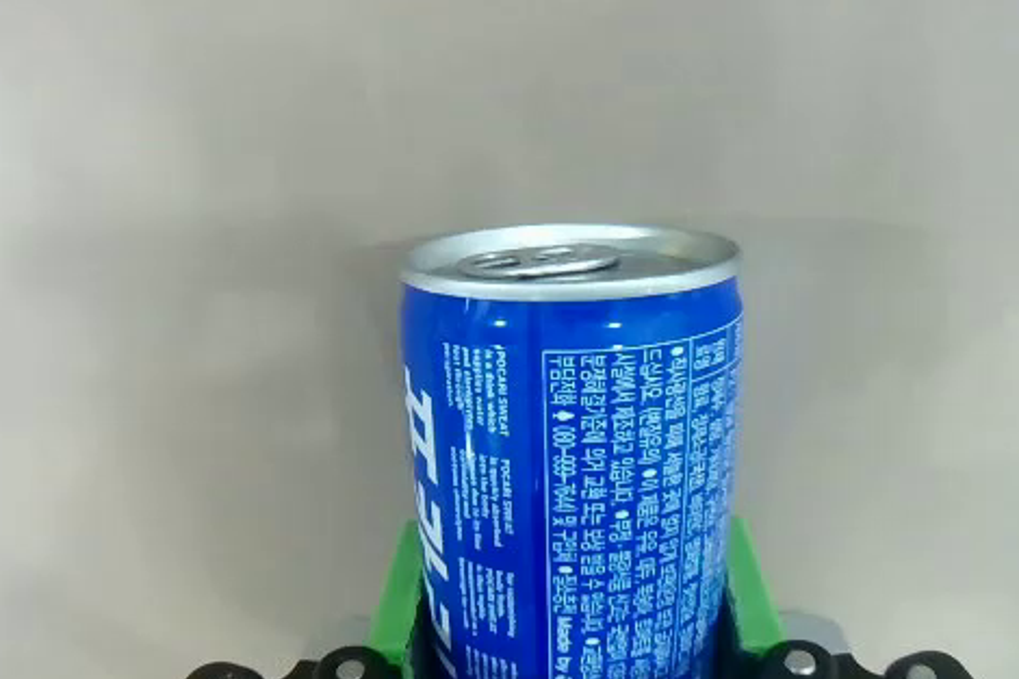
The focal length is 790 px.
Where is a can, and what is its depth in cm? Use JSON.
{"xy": [573, 350], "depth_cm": 9.7}
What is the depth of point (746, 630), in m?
0.111
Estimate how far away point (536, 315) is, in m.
0.096
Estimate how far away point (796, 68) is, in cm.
15.3
